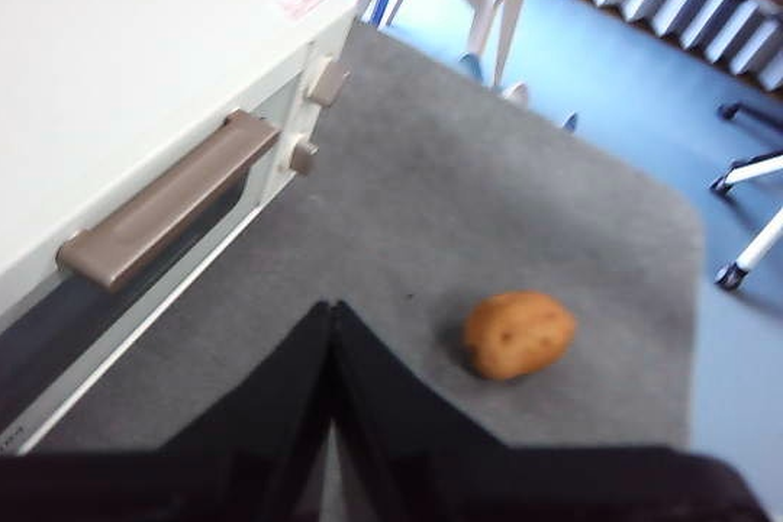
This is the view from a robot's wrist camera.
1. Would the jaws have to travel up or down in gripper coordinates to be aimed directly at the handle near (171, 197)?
Down.
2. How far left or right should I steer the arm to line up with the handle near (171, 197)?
Left by 7.4 centimetres.
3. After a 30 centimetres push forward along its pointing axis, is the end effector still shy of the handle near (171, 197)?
No.
